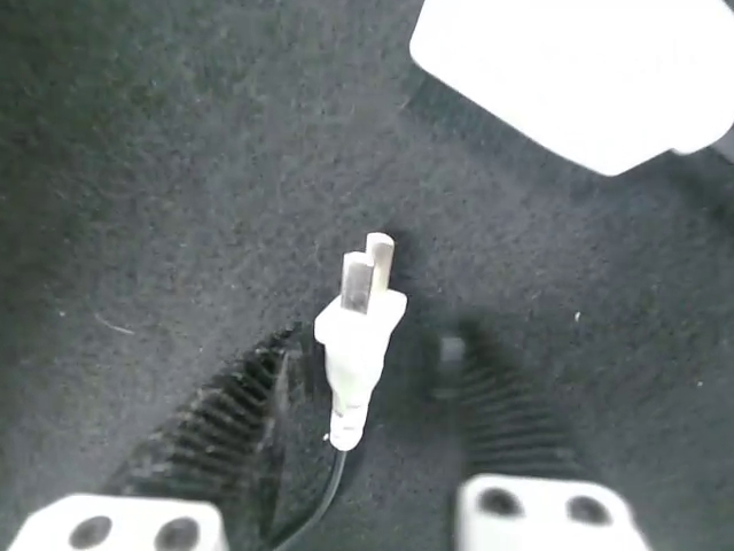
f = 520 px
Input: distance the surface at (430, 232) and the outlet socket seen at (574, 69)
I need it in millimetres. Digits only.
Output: 43
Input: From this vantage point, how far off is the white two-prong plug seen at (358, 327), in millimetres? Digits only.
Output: 109
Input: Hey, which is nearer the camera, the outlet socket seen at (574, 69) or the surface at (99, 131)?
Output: outlet socket seen at (574, 69)
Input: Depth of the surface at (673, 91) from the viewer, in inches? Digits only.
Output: 3.4
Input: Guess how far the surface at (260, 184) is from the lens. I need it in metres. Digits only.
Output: 0.113
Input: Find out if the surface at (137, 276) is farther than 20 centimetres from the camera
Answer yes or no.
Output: No.
